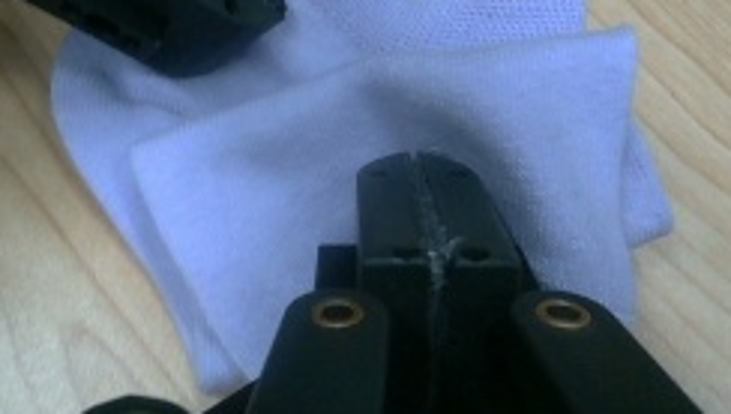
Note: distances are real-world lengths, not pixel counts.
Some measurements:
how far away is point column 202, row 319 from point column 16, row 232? 44 mm.
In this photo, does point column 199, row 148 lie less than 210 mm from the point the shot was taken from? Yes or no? Yes.
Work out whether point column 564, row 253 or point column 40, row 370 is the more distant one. Point column 40, row 370.
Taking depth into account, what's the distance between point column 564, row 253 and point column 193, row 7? 69 mm.
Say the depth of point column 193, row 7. 105 mm.
